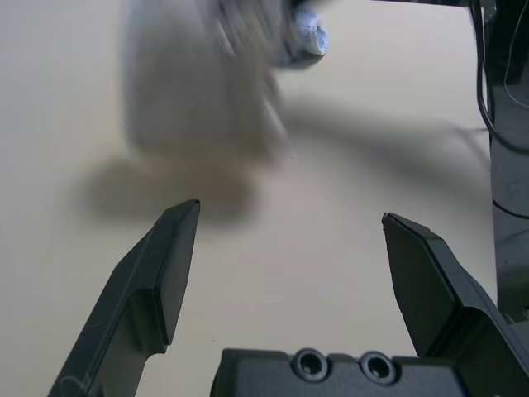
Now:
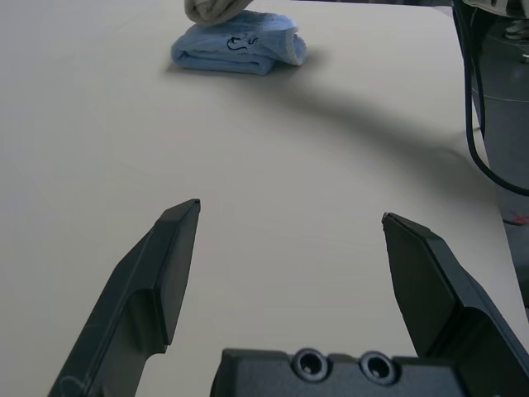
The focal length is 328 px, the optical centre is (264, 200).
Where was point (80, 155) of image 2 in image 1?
[104, 128]
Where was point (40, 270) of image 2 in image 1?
[59, 227]
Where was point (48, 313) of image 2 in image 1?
[63, 264]
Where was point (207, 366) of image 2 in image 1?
[195, 323]
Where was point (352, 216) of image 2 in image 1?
[348, 202]
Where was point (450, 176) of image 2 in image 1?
[453, 172]
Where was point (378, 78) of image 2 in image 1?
[397, 71]
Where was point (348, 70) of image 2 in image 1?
[367, 62]
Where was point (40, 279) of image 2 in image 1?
[59, 235]
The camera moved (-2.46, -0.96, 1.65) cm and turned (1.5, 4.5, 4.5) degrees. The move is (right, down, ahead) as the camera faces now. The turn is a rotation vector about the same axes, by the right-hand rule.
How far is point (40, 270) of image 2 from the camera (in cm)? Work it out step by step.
In image 1: (59, 227)
Lens distortion: small
With the camera's turn undone = (59, 227) rotated by (-1.5, -4.5, -4.5) degrees = (24, 255)
Shift in x = 24 - 40 = -16 px
Pixels from centre = 24 - 264 = -240 px
Depth = (focal length × move right - pixels from centre × move ahead) / shift = (328 × (-2.46) - (-240) × 1.65) / (-16) = (-806.88 - (-396)) / (-16) = -410.88 / (-16) = 25.7 cm
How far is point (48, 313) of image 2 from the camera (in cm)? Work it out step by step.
In image 1: (63, 264)
Lens distortion: small
With the camera's turn undone = (63, 264) rotated by (-1.5, -4.5, -4.5) degrees = (31, 294)
Shift in y = 294 - 313 = -19 px
Pixels from centre = 294 - 200 = 94 px
Depth = (focal length × move down - pixels from centre × move ahead) / shift = (328 × (-0.96) - 94 × 1.65) / (-19) = (-314.88 - 155.1) / (-19) = -469.98 / (-19) = 24.7 cm
